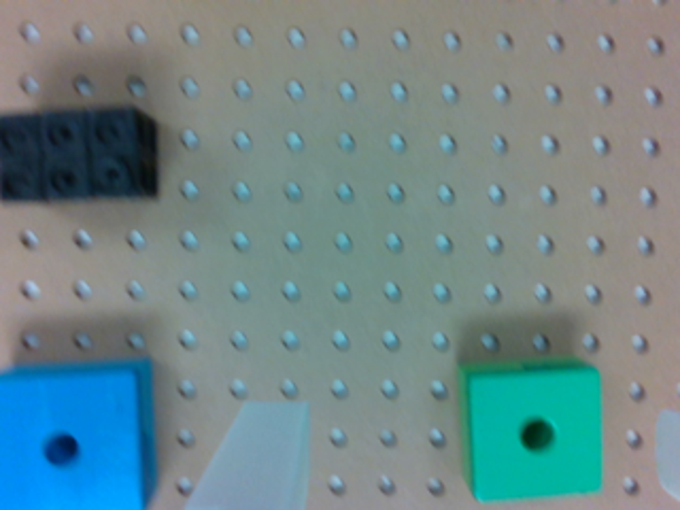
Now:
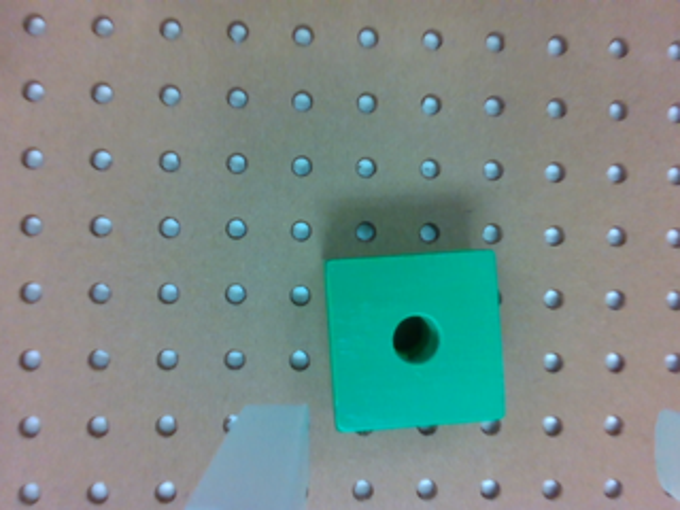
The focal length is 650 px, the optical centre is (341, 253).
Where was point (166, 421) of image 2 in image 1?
[339, 483]
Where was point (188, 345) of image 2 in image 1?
[353, 427]
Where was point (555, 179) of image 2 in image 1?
[643, 301]
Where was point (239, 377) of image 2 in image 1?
[392, 451]
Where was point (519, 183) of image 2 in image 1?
[613, 304]
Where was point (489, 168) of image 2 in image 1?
[590, 292]
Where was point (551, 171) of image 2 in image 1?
[639, 294]
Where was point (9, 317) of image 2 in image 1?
[225, 407]
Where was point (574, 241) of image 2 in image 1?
[656, 348]
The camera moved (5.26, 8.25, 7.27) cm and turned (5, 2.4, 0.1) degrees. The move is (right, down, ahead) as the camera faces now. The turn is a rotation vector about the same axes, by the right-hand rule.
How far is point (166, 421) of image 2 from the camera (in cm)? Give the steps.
In image 1: (339, 483)
Lens distortion: small
Without the rotation = (339, 483) rotated by (-5, -2.4, -0.1) degrees = (312, 549)
Parallax in x = 312 - 166 = 146 px
Pixels from centre = 312 - 341 = -29 px
Depth = (focal length * move right - pixels from centre * move ahead) / parallax = (650 * 5.26 - (-29) * 7.27) / 146 = (3419 - (-210.83)) / 146 = 3629.83 / 146 = 24.9 cm
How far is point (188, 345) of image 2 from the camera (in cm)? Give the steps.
In image 1: (353, 427)
Lens distortion: small
Without the rotation = (353, 427) rotated by (-5, -2.4, -0.1) degrees = (326, 489)
Parallax in y = 489 - 345 = 144 px
Pixels from centre = 489 - 253 = 236 px
Depth = (focal length * move down - pixels from centre * move ahead) / parallax = (650 * 8.25 - 236 * 7.27) / 144 = (5362.5 - 1715.72) / 144 = 3646.78 / 144 = 25.3 cm
